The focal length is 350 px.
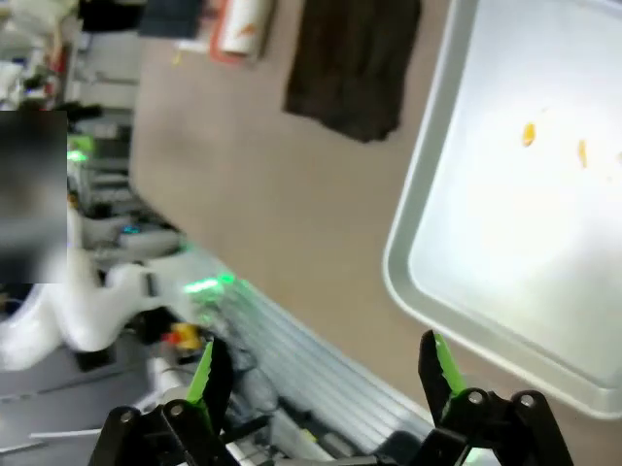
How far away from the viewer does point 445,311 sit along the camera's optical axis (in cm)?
31.4

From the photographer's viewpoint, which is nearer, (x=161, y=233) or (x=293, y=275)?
(x=293, y=275)

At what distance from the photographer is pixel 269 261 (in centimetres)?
50.0

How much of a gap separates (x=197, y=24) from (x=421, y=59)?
307 mm

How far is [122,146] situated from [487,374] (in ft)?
7.685

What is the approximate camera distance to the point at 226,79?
51.3cm

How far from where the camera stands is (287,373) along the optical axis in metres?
0.716

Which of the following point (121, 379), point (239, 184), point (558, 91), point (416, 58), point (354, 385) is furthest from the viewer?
point (121, 379)

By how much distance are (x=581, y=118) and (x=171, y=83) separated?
695 mm

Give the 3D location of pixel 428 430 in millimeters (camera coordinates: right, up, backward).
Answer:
(196, -321, -514)

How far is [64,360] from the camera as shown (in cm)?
238.3

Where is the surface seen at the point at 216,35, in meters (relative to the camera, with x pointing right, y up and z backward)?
(-0.131, 0.281, -0.423)

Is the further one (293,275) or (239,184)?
(239,184)

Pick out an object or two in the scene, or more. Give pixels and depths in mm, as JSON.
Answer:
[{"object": "table", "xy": [242, 183], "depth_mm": 519}]

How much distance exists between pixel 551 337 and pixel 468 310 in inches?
3.35

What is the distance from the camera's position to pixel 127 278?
661mm

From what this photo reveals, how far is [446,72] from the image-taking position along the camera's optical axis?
274 mm

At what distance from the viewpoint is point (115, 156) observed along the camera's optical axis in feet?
6.298
